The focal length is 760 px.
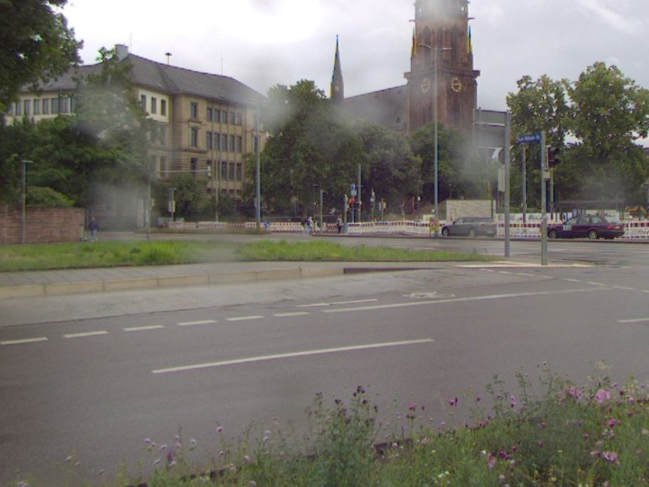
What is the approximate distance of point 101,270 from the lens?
49.1ft

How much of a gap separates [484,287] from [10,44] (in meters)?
14.1

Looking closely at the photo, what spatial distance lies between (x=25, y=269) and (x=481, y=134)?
17.2m

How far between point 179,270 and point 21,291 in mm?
2848

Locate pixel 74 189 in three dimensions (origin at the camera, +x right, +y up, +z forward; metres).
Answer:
(-18.27, 3.87, 56.61)

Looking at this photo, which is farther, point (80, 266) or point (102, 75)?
point (102, 75)

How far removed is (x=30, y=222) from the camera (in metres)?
46.7

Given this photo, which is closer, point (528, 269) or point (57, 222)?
point (528, 269)

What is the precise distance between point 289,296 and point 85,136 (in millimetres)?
51853

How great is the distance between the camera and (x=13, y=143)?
58.5 m

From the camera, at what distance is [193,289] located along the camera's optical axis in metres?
15.2

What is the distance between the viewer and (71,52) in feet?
197

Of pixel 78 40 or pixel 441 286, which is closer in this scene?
pixel 441 286

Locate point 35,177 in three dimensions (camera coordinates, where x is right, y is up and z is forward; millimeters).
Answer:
(-21622, 4807, 58225)

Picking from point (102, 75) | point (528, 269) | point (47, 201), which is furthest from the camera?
point (102, 75)

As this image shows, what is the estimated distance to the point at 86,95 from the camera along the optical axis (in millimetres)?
62622

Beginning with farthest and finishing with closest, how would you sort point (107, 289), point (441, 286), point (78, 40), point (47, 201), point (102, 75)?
point (102, 75)
point (78, 40)
point (47, 201)
point (107, 289)
point (441, 286)

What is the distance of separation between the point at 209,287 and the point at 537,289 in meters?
6.47

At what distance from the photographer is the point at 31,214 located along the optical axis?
46596mm

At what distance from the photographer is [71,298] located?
14.0 metres

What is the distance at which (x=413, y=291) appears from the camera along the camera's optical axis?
12669 millimetres

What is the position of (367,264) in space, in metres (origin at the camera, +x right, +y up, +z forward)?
(0.97, -0.44, 16.76)

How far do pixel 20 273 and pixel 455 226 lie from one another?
1523 inches
